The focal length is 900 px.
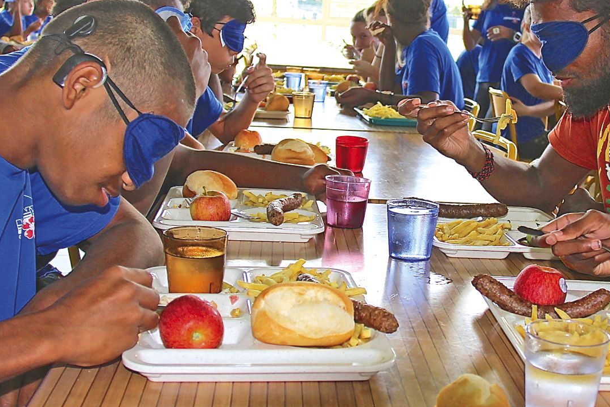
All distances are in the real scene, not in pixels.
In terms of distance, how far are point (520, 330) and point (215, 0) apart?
257 cm

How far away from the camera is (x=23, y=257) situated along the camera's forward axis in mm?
1786

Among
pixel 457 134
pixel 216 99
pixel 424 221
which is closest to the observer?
pixel 424 221

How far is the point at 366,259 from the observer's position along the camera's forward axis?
7.00 feet

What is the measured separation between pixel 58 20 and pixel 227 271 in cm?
58

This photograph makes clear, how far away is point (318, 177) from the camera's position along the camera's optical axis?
2769 millimetres

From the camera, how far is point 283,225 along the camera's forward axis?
7.69 feet

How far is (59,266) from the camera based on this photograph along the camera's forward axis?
5.15 meters

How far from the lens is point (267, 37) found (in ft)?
50.9

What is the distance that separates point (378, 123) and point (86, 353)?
12.6 ft

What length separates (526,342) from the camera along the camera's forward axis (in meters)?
1.28

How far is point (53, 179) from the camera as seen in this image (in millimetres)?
1573

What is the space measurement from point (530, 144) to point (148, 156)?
510 centimetres

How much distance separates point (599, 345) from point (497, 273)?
81 centimetres

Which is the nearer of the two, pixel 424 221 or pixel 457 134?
pixel 424 221

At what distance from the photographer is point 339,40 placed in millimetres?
15161

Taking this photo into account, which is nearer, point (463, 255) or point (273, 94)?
point (463, 255)

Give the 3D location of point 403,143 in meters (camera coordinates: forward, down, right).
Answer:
(4.34, -0.29, 0.47)

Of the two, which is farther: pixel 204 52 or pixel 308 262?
pixel 204 52

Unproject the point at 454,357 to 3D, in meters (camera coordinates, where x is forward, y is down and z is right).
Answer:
(1.50, 0.26, 0.25)

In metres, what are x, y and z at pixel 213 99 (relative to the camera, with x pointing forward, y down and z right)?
(4.17, -0.47, -0.41)

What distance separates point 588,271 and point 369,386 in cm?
85

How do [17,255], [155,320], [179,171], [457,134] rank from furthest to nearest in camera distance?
[179,171]
[457,134]
[17,255]
[155,320]
